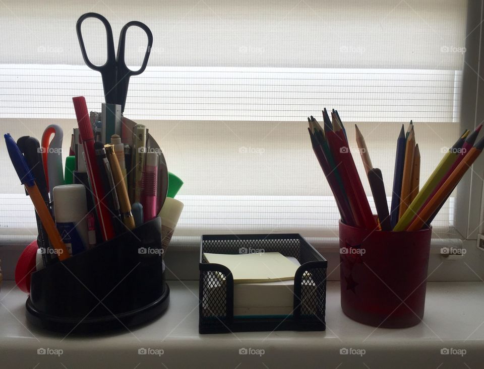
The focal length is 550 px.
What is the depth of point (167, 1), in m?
0.544
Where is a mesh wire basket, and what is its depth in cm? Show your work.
Pixel: (225, 289)
Endpoints: (199, 285), (325, 284)
Apparent size = √((325 - 199)² + (285 - 284)²) = 126 px
Actual size ≈ 10.4 cm
Distance from the camera = focal length × actual size / apparent size = 550 × 10.4 / 126 = 45.4 cm
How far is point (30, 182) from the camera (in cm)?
44.1
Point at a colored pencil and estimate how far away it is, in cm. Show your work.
Pixel: (350, 176)
Endpoints: (333, 121), (368, 228)
Apparent size = √((368 - 333)² + (228 - 121)²) = 113 px
Actual size ≈ 9.1 cm
Distance from the camera = focal length × actual size / apparent size = 550 × 9.1 / 113 = 44.3 cm
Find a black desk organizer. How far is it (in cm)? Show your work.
Pixel: (103, 283)
Endpoints: (26, 316), (163, 261)
Apparent size = √((163 - 26)² + (316 - 261)²) = 148 px
Actual size ≈ 11.6 cm
Distance from the camera = focal length × actual size / apparent size = 550 × 11.6 / 148 = 43.1 cm
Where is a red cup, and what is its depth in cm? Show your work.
Pixel: (383, 276)
Endpoints: (374, 230), (394, 327)
Apparent size = √((394 - 374)² + (327 - 230)²) = 99 px
Actual size ≈ 8.1 cm
Distance from the camera = focal length × actual size / apparent size = 550 × 8.1 / 99 = 45.0 cm
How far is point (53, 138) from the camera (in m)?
0.477
